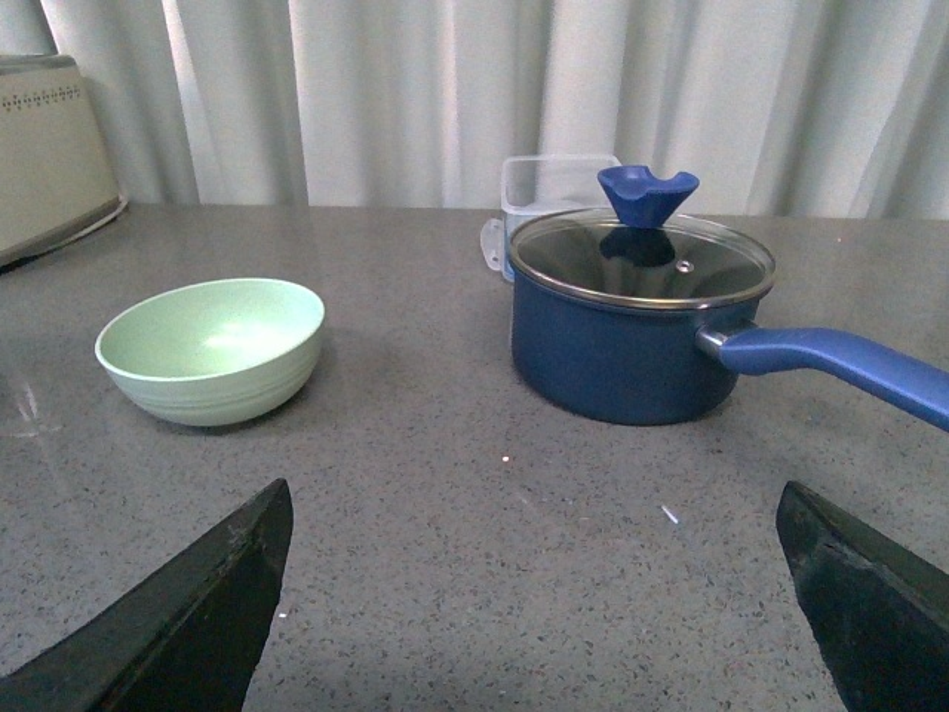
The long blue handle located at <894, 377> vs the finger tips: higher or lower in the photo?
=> In the photo, the long blue handle located at <894, 377> appears higher than the finger tips.
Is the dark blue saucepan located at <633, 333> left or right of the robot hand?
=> Hmm, right.
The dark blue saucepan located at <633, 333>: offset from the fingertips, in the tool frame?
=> You'd move 3.2in right, 3.2in down and 8.7in forward.
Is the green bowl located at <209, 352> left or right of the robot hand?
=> Hmm, left.
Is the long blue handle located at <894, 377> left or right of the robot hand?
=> Hmm, right.
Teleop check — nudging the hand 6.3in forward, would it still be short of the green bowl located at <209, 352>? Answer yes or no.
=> Yes
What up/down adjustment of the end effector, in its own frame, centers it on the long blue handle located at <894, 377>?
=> You'd move 2.4in down.
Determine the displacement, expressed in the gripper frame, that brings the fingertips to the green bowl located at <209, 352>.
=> Go 7.9in left, 5.3in down and 11.5in forward.
